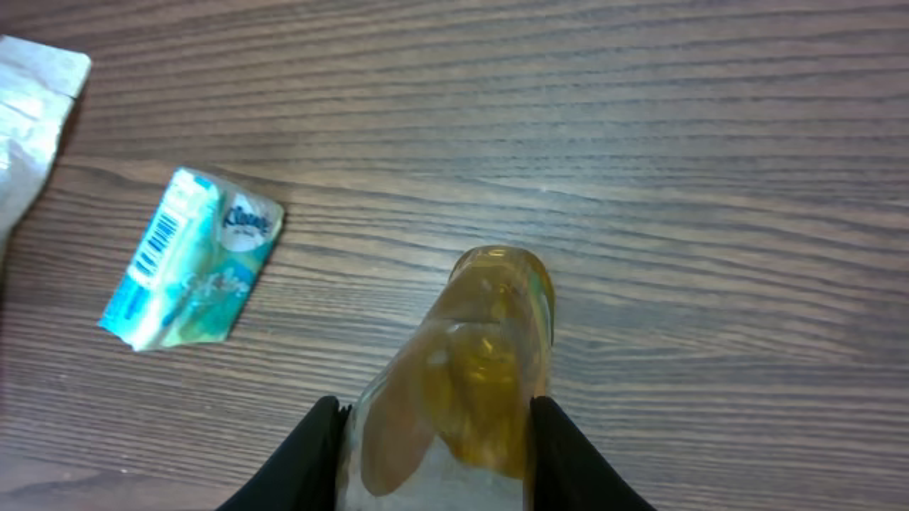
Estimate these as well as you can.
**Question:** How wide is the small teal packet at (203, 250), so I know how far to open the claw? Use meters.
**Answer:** The small teal packet at (203, 250): about 0.055 m.

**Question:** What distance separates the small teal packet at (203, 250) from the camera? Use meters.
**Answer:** Roughly 0.187 m.

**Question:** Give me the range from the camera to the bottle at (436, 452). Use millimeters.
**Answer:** Somewhere near 79 mm.

